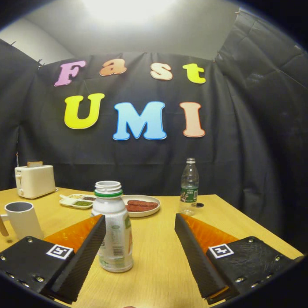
> Given the surface at 76,211 and the white toaster at 34,181, return the one closer to the camera.
(a) the white toaster at 34,181 (b) the surface at 76,211
b
> Tell me the distance from the viewpoint to the white juice bottle at 114,231.
(a) 2.9 in (b) 5.9 in
b
> Depth of the surface at 72,105 from the viewer?
(a) 31.9 in (b) 53.7 in
a
> How far is the surface at 89,114 beyond the surface at 100,218 as seen from the camera?
(a) 27.1 in (b) 16.4 in
a
